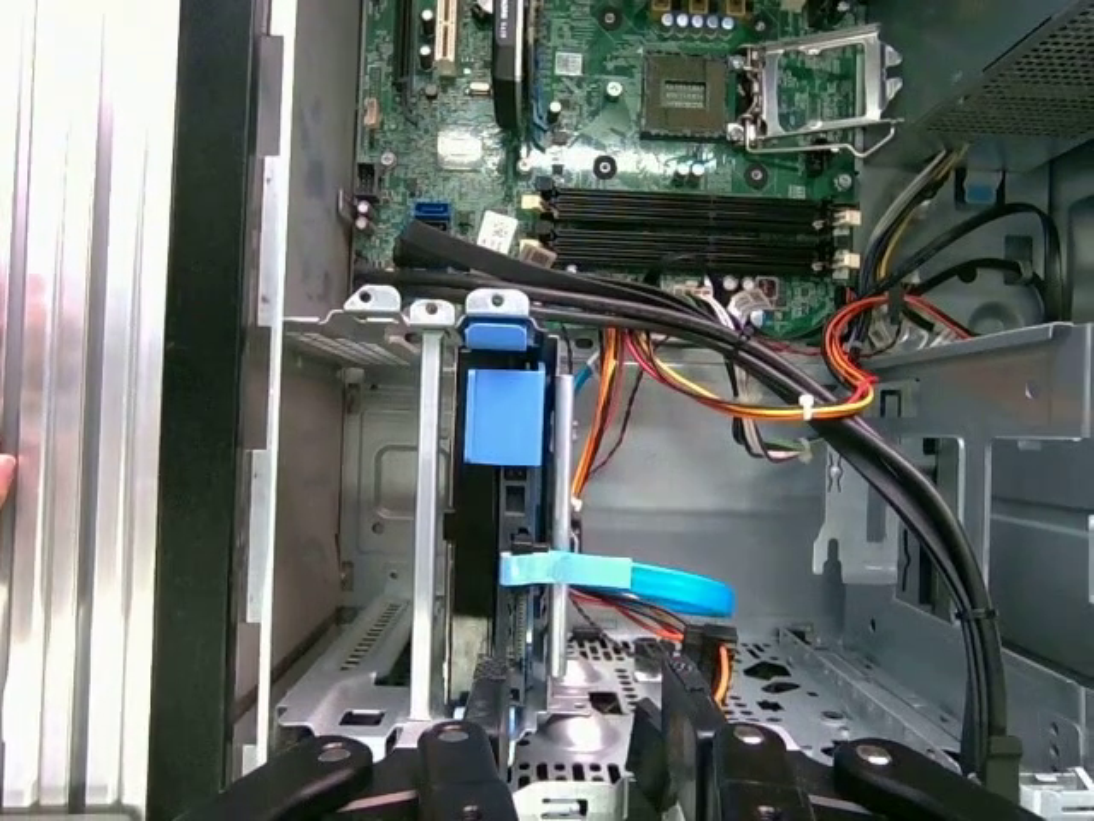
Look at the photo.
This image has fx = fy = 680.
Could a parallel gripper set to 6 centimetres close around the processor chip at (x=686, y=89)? yes
